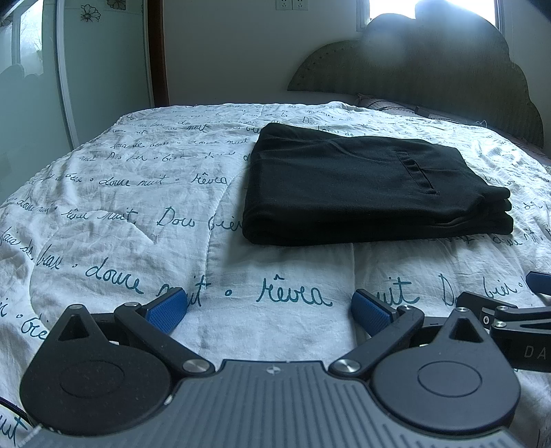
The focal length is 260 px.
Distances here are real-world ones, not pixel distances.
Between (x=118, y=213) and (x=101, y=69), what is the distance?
1037mm

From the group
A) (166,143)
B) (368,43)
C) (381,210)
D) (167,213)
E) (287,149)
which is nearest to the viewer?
(381,210)

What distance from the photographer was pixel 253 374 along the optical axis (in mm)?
58

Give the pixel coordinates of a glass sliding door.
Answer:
(31,90)

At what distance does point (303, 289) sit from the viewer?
14.7 cm

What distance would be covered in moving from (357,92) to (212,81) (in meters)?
0.808

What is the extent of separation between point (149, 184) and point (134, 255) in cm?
11.0

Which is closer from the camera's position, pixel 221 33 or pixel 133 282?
pixel 133 282

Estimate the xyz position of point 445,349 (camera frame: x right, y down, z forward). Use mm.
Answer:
(53, 36, 59)

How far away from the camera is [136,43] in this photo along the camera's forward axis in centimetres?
92.5

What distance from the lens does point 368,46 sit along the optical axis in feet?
3.353

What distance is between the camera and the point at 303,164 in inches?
9.45

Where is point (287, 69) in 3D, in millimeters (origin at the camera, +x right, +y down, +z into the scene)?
(71, -871, 1174)

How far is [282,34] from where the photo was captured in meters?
1.059

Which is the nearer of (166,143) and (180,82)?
(166,143)

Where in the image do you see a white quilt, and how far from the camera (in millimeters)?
(137,214), 198 millimeters

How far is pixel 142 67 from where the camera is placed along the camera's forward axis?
1.062 meters

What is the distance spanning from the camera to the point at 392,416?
4.1 cm

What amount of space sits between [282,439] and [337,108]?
663mm
